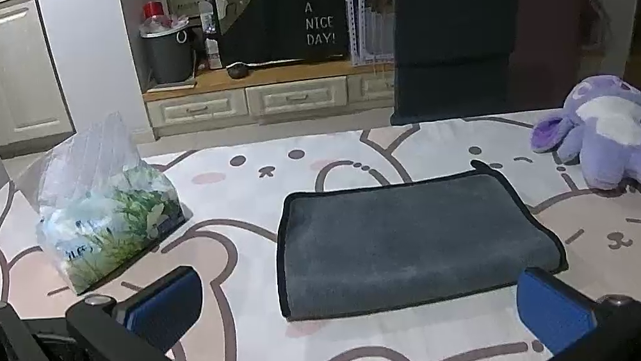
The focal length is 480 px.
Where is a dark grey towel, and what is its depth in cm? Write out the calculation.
Position in the image: (380, 248)
Endpoints: (276, 262), (535, 220)
Size in the image = sqrt((535 - 276)^2 + (262 - 220)^2) = 262 px
Real size ≈ 30.1 cm
Depth = focal length * real size / size in the image = 480 * 30.1 / 262 = 55.1 cm
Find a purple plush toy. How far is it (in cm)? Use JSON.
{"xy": [608, 124], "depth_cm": 60.9}
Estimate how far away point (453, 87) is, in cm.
141.9
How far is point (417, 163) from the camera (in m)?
0.67
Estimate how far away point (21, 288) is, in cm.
47.3
